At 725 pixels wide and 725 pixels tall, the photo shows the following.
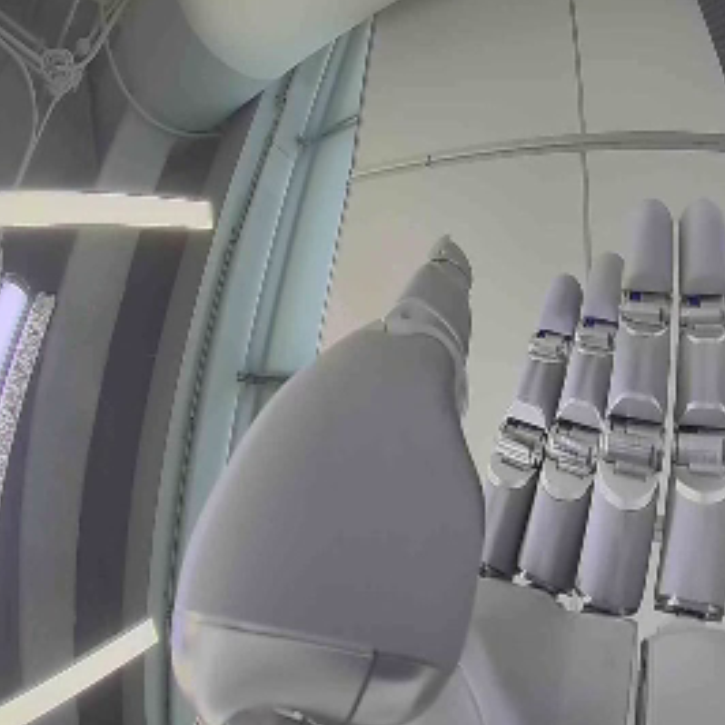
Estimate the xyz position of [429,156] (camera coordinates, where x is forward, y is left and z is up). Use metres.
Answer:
(1.177, -0.210, 0.563)

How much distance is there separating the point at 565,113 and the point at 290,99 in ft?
4.822

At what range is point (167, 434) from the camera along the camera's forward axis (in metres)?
1.540

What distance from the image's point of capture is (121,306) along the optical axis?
1511 mm

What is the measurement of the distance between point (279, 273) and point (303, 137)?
661mm

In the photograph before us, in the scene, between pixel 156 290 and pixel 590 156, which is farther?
pixel 156 290

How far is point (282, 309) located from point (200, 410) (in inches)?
22.00

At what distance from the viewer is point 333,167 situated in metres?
1.823

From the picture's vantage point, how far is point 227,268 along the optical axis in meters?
1.743

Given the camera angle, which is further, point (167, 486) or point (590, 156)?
point (167, 486)

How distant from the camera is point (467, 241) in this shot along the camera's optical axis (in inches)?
41.24

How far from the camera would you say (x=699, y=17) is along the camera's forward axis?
64.6 centimetres

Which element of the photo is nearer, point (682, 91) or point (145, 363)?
point (682, 91)

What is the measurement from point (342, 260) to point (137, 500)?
1.305 m

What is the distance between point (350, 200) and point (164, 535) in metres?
1.425

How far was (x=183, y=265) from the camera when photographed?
5.558 feet

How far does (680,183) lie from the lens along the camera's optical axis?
2.301 feet

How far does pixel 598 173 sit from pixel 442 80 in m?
0.661

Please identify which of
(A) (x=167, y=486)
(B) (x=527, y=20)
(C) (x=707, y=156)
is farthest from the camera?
(A) (x=167, y=486)

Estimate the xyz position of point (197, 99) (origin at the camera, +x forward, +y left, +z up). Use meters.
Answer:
(1.492, 0.792, 0.942)

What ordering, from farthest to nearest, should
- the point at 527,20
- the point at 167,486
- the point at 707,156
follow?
the point at 167,486 > the point at 527,20 > the point at 707,156

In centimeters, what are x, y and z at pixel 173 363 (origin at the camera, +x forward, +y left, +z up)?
(159.7, 86.0, -0.3)

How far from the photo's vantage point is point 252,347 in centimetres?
193.9
